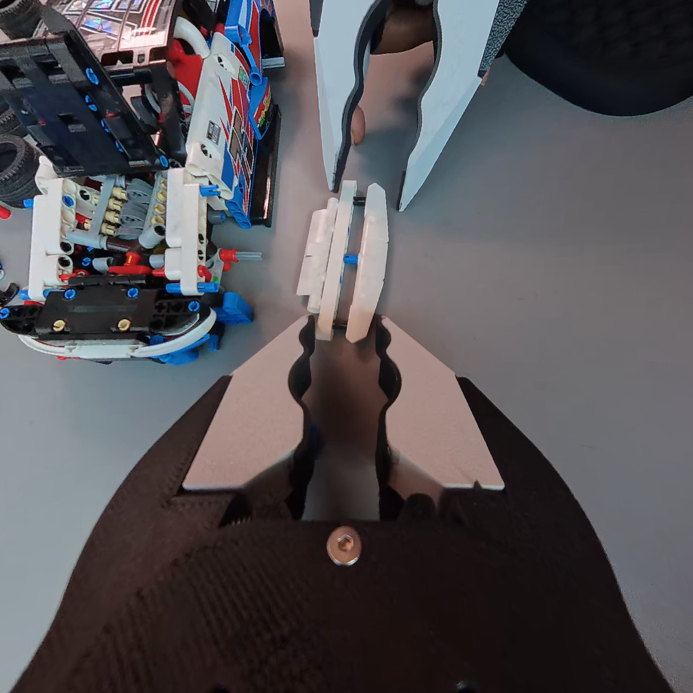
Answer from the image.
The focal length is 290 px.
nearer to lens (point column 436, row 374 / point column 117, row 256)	point column 436, row 374
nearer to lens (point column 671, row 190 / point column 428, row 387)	point column 428, row 387
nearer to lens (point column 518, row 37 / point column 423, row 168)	point column 423, row 168
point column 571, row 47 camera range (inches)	6.9
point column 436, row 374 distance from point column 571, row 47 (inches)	9.2
